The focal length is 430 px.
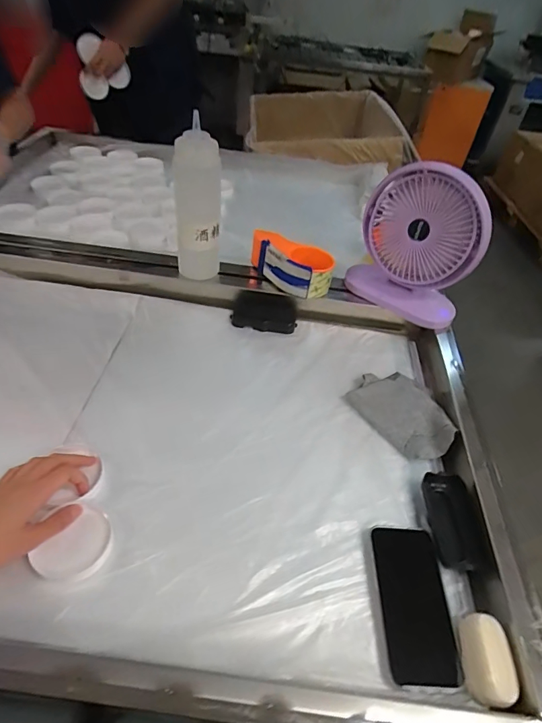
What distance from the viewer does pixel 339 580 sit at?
44.8 cm

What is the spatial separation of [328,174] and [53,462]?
1044 millimetres

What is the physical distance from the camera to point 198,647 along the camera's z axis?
0.389 metres

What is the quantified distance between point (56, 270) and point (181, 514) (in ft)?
1.646

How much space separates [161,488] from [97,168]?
0.876 meters

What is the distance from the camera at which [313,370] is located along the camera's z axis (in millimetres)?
670

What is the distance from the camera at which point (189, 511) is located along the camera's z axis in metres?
0.491

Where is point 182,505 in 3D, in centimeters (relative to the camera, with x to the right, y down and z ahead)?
(-10.1, 16.5, 49.7)

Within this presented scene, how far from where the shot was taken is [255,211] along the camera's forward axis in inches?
42.44

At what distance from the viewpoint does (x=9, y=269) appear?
750 mm

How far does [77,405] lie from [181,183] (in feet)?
1.266

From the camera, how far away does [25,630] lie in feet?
1.277

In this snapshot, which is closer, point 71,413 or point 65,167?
point 71,413

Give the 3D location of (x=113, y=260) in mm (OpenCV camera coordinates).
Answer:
(-271, -174, 748)

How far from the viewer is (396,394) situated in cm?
63.9

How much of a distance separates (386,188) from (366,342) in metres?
0.248

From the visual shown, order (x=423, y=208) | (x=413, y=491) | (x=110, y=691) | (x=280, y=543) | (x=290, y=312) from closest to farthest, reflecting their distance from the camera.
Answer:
1. (x=110, y=691)
2. (x=280, y=543)
3. (x=413, y=491)
4. (x=423, y=208)
5. (x=290, y=312)

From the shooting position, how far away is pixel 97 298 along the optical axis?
2.421 ft

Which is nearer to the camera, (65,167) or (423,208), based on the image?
(423,208)

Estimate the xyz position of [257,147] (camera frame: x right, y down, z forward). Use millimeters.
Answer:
(-39, -629, 1276)

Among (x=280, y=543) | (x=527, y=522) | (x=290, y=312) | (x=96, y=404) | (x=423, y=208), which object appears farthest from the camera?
(x=527, y=522)

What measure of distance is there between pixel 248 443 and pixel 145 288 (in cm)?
36.3
